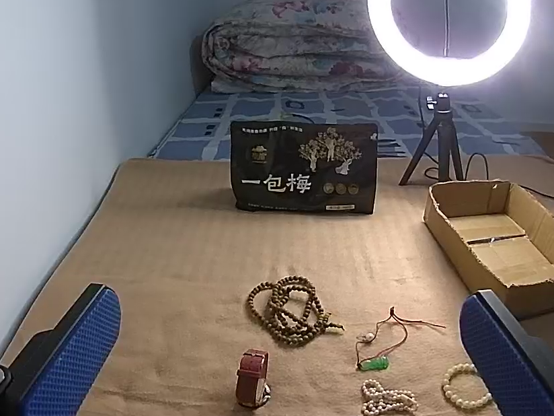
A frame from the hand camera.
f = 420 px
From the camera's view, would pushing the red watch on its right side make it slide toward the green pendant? No.
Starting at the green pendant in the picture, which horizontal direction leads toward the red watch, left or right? Left.
